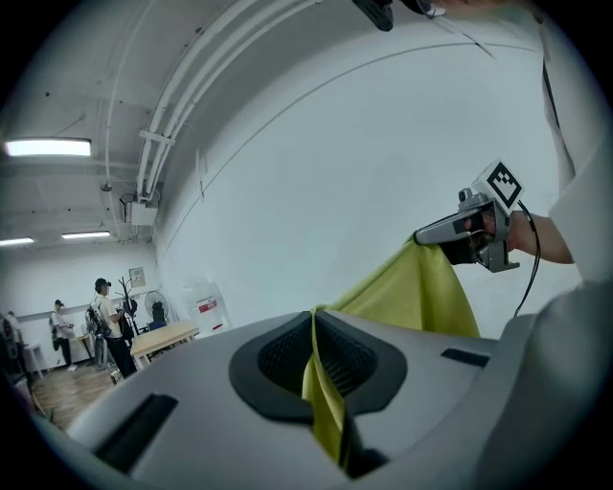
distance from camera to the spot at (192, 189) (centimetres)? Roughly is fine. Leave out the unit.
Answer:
136
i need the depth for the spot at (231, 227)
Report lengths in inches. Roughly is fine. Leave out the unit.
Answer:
39
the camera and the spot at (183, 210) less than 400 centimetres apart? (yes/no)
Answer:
Yes
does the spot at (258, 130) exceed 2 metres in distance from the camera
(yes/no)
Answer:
No
